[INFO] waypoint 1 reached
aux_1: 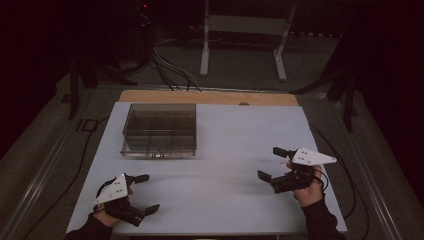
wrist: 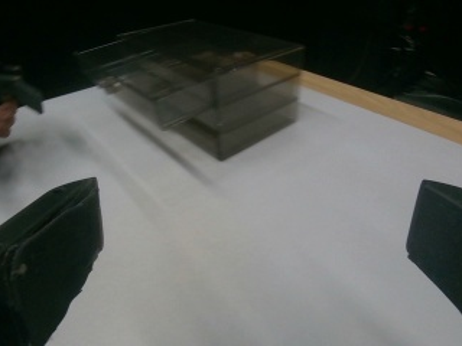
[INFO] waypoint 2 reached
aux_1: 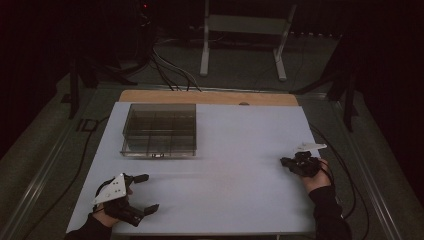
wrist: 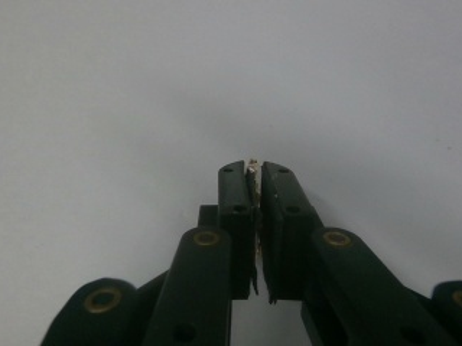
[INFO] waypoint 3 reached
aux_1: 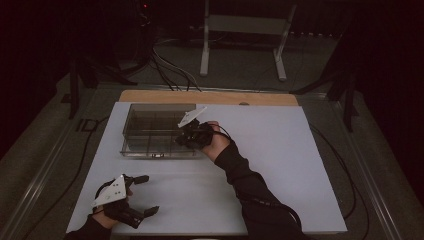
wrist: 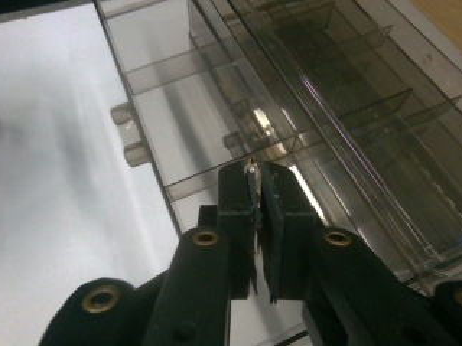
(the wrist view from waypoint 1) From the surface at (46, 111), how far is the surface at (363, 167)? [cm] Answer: 47.5 cm
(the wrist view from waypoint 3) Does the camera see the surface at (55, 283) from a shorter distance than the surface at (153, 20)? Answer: yep
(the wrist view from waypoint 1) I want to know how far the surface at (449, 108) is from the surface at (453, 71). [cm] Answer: 19.3 cm
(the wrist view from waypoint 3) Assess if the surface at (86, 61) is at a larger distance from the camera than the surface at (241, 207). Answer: yep
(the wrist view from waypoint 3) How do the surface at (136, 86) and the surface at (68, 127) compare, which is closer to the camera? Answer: the surface at (136, 86)
